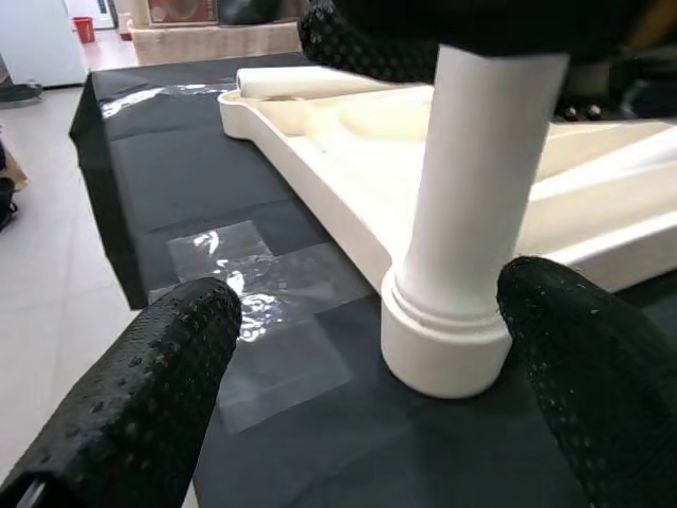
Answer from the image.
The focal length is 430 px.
Operator: Which one is closer up, pixel <214, 305> or the socket at pixel <443, 339>? Answer in JSON.
Robot: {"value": "pixel <214, 305>"}
Operator: Camera distance of pixel <256, 464>? Report lengths in cm. Answer in JSON.
Robot: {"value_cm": 15.3}
Operator: What distance separates pixel <372, 122> from the camera? Report lengths in cm. Answer in JSON.
Robot: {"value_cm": 39.4}
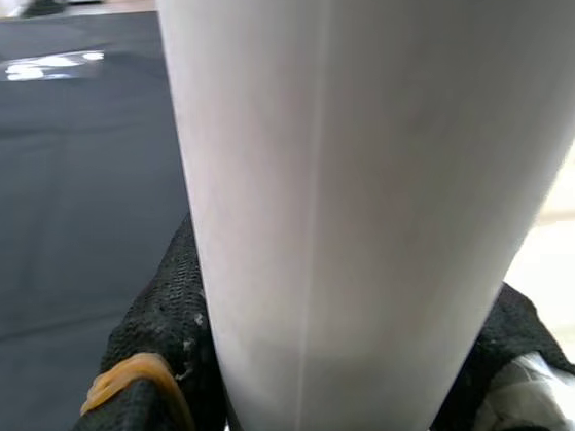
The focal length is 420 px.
Operator: Camera distance of the leg at pixel <359, 185>? Report lengths in cm. Answer in JSON.
Robot: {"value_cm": 5.0}
Operator: What distance separates pixel <525, 128> from the camera? Report lengths in cm. Answer in JSON.
Robot: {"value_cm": 4.9}
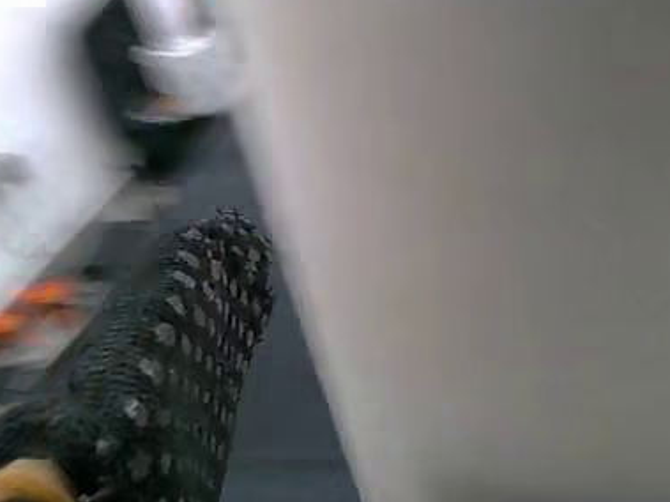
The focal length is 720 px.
Operator: Camera distance of pixel <39, 441>? Report lengths in cm. Answer in JSON.
Robot: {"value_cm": 6.1}
Operator: What distance separates the leg at pixel <563, 188> from the camera? Report lengths in cm. Answer in JSON.
Robot: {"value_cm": 4.6}
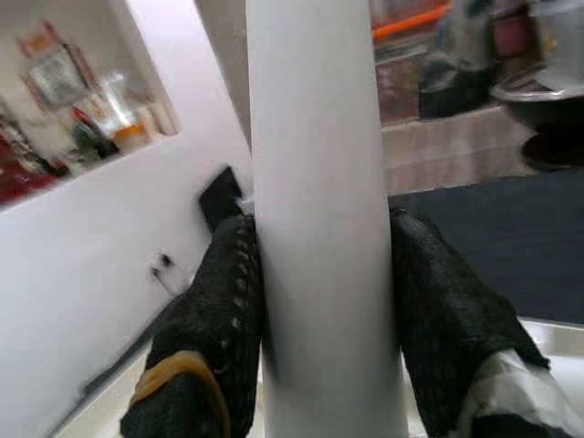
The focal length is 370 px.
Operator: Camera distance of the leg at pixel <319, 229>? Report lengths in cm. Answer in JSON.
Robot: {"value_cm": 7.5}
Operator: What distance separates pixel <495, 124> from the camera? Report lengths in cm. Answer in JSON.
Robot: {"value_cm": 91.5}
